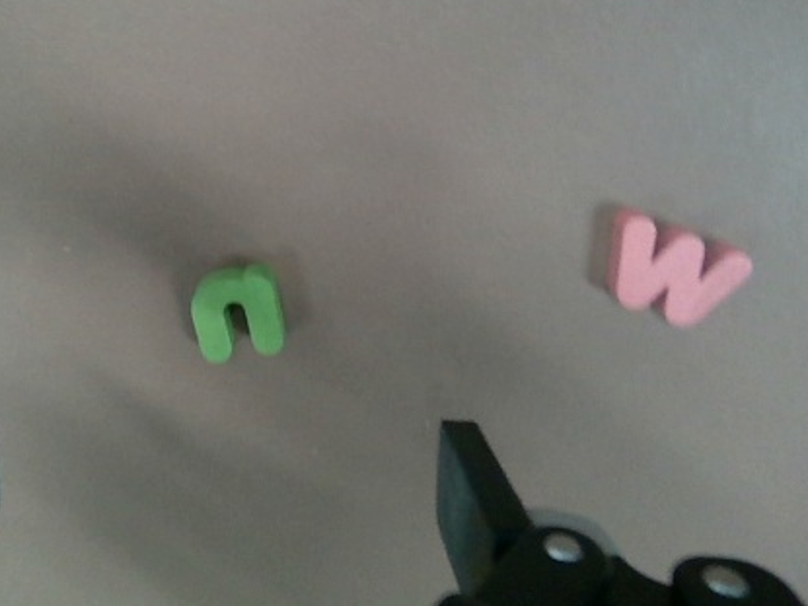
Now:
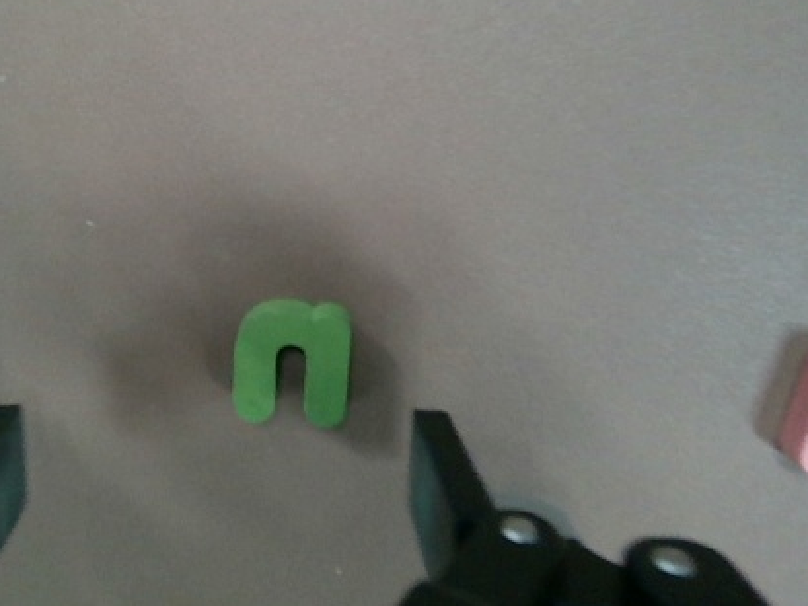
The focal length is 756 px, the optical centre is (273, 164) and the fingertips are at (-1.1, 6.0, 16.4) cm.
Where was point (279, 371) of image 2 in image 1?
[228, 321]
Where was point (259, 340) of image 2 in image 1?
[208, 303]
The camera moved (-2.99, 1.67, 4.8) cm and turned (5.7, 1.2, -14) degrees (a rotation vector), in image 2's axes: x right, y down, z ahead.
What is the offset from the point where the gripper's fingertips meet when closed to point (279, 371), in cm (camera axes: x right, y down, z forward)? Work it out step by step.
In image 1: (228, 321)
Lens distortion: small
Corrected for the turn = (228, 321) rotated by (-5.7, -1.2, 14) degrees = (164, 383)
Disparity in x = 164 - 279 = -115 px
Pixels from centre = 164 - 273 = -109 px
Depth = (focal length · move right - pixels from centre · move ahead) / disparity = (756 · (-2.99) - (-109) · 4.8) / (-115) = (-2260.44 - (-523.2)) / (-115) = -1737.24 / (-115) = 15.1 cm
Right of the camera = (x - centre x) · depth / focal length = (279 - 273) · 15.1 / 756 = 0.1 cm
Down from the camera = (y - centre y) · depth / focal length = (371 - 164) · 15.1 / 756 = 4.1 cm
From the fingertips = (right, down, depth) - fingertips = (0.1, 4.1, 15.1) - (-1.1, 6.0, 16.4) = (1.2, -1.9, -1.3) cm
Would closing now pinch that exact spot? no
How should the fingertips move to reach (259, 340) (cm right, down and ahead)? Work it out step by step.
In image 1: (208, 303)
Lens distortion: small
Corrected for the turn = (208, 303) rotated by (-5.7, -1.2, 14) degrees = (149, 360)
Disparity in x = 149 - 259 = -110 px
Pixels from centre = 149 - 273 = -124 px
Depth = (focal length · move right - pixels from centre · move ahead) / disparity = (756 · (-2.99) - (-124) · 4.8) / (-110) = (-2260.44 - (-595.2)) / (-110) = -1665.24 / (-110) = 15.1 cm
Right of the camera = (x - centre x) · depth / focal length = (259 - 273) · 15.1 / 756 = -0.3 cm
Down from the camera = (y - centre y) · depth / focal length = (340 - 164) · 15.1 / 756 = 3.5 cm
From the fingertips = (right, down, depth) - fingertips = (-0.3, 3.5, 15.1) - (-1.1, 6.0, 16.4) = (0.8, -2.5, -1.3) cm
Would closing now pinch that exact spot? no
